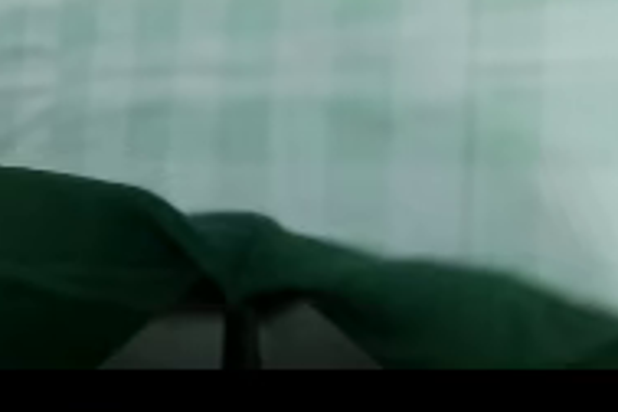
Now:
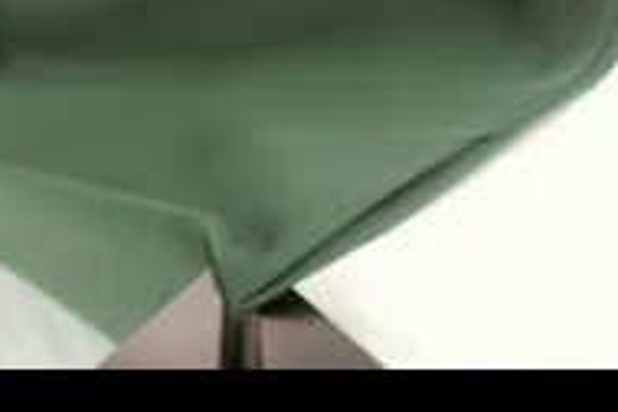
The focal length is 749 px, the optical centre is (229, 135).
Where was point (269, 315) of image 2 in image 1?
on the gripper
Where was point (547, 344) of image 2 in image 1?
out of view
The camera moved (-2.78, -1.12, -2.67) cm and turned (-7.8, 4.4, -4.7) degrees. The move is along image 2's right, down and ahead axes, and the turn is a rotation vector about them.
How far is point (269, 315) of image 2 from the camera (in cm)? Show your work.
Same point in image 1: it moves with the camera, so can't triangulate
Estimated depth ≈ 15.7 cm
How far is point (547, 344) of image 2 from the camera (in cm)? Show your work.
Same point in image 1: out of view, so can't triangulate
Estimated depth ≈ 40.2 cm
